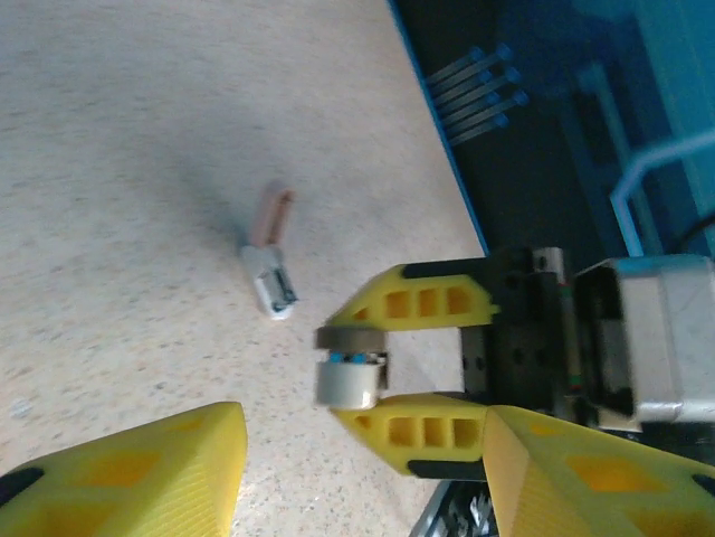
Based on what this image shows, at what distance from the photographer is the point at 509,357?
186 millimetres

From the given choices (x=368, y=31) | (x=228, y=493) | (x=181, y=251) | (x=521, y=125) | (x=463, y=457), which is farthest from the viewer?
(x=521, y=125)

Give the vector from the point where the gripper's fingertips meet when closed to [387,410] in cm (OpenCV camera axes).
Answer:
(1.0, 1.9, 6.9)

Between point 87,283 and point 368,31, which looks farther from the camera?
point 368,31

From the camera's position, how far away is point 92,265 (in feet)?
0.869

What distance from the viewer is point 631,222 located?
64.8 cm

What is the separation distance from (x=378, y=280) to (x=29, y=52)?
27.0cm

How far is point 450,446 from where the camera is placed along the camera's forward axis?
0.517 ft

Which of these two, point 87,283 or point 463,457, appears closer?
point 463,457

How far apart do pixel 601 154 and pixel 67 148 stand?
0.667m

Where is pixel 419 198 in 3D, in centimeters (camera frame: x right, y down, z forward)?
(8.7, -9.7, 61.3)

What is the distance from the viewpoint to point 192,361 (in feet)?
0.981

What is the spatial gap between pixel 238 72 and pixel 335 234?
17.8 cm

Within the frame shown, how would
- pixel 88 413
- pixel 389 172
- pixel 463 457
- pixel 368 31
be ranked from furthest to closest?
pixel 368 31 → pixel 389 172 → pixel 88 413 → pixel 463 457

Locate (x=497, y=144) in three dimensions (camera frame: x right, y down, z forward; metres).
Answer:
(0.232, -0.203, 0.718)

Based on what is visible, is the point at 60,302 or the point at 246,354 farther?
the point at 246,354

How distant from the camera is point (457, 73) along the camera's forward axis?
0.717 m

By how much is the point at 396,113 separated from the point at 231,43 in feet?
0.908

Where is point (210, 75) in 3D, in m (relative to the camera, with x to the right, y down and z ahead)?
(-0.127, -0.166, 0.374)

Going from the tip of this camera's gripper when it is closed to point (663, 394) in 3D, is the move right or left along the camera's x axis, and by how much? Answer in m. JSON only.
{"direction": "right", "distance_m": 0.073}

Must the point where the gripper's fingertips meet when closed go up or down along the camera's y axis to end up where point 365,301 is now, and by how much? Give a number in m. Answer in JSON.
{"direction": "up", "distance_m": 0.021}

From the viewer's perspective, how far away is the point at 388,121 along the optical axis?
0.597 m

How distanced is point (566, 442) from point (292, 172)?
386mm

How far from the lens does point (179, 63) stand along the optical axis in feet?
1.154

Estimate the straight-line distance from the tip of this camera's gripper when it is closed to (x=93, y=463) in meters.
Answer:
0.050

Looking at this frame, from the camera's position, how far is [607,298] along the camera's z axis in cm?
12.3

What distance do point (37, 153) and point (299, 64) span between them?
29.8cm
